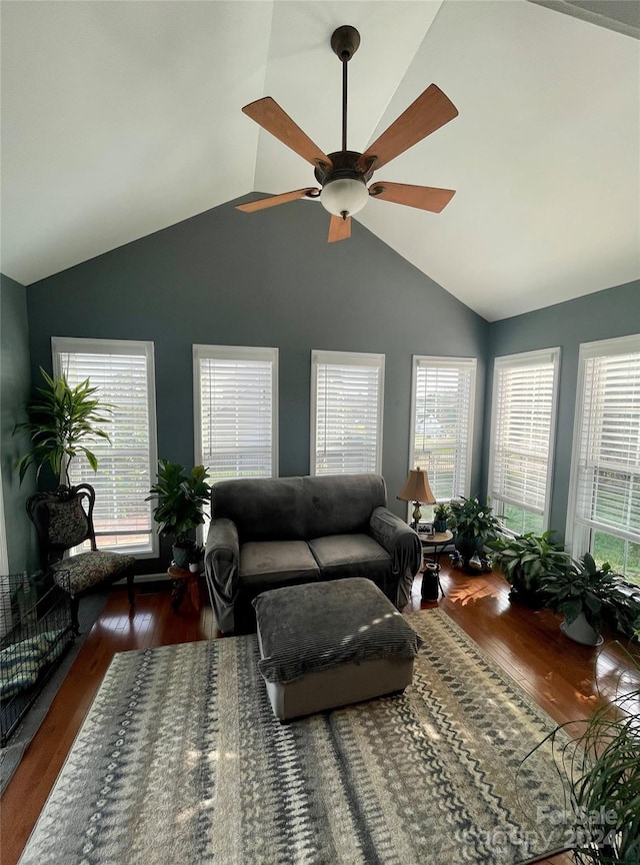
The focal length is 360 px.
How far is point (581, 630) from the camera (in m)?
2.63
